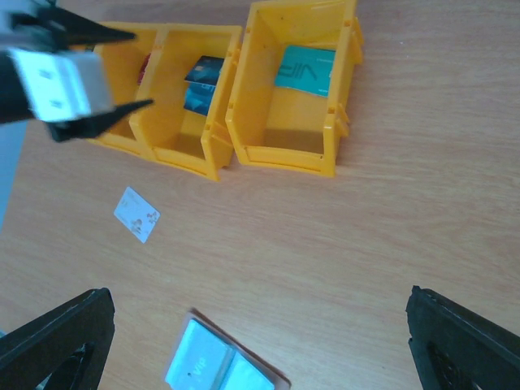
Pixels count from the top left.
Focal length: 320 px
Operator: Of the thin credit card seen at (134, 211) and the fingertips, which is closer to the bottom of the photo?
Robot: the fingertips
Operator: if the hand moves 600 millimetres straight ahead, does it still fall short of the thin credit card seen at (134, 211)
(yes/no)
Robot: no
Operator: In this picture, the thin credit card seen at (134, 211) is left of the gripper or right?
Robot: left
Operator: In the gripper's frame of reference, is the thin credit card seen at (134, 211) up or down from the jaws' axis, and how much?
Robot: down 171 millimetres
